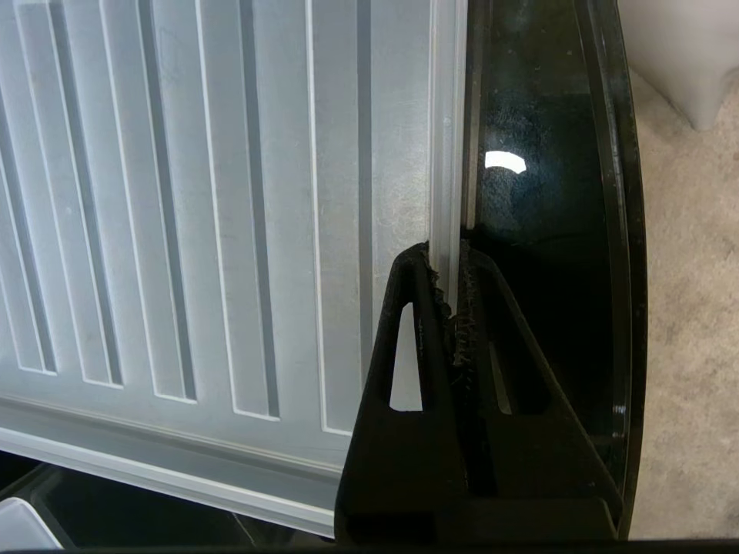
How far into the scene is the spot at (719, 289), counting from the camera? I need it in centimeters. ~45.7 cm
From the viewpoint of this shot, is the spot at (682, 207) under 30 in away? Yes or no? yes
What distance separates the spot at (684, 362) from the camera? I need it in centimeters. ~48.4 cm
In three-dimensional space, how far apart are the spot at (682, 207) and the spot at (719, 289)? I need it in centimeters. ~8.8 cm
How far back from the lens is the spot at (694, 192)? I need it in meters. ~0.442 m
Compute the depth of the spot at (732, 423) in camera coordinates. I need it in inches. ~19.0 in
